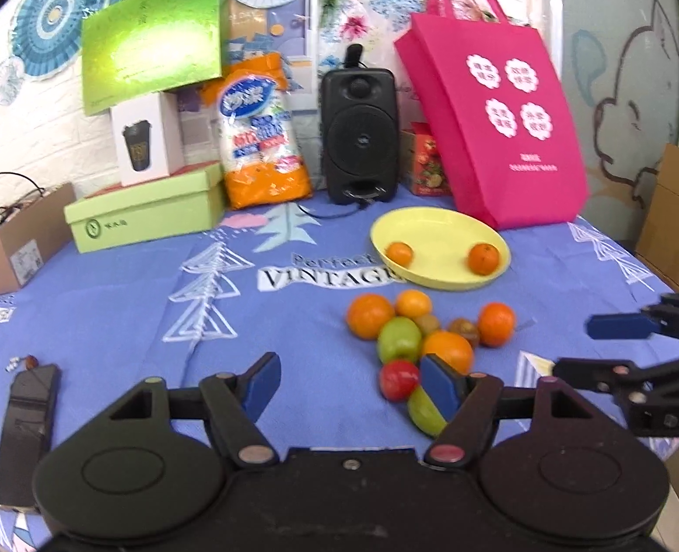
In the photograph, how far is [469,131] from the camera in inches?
16.96

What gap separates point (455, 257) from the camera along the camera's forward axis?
40.4 centimetres

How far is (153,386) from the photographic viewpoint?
8.4 centimetres

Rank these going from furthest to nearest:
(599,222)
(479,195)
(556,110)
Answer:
(599,222) > (556,110) > (479,195)

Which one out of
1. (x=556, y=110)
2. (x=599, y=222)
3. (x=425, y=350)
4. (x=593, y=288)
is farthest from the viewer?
(x=599, y=222)

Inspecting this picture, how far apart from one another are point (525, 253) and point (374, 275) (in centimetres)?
22.7

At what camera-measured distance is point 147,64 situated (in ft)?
1.268

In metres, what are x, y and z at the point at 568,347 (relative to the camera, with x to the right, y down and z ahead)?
(0.223, 0.069, 0.257)

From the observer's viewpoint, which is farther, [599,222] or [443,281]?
[599,222]

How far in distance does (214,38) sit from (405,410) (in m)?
0.565

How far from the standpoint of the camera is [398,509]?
43 mm

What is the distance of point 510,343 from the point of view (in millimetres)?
273

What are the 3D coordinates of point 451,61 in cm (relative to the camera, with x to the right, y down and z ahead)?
(18.6, -36.3, 44.0)

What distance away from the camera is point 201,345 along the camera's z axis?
0.934 feet

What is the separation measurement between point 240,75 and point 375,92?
22.9 cm

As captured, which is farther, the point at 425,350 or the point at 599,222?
the point at 599,222

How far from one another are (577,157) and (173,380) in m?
0.724

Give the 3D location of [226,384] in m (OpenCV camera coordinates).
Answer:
(-0.036, 0.034, 0.094)

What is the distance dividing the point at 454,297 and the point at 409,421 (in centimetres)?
16.7

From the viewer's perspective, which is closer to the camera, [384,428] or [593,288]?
[384,428]

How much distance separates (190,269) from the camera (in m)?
0.392

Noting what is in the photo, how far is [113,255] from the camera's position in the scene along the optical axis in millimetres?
436

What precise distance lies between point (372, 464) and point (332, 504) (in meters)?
0.013
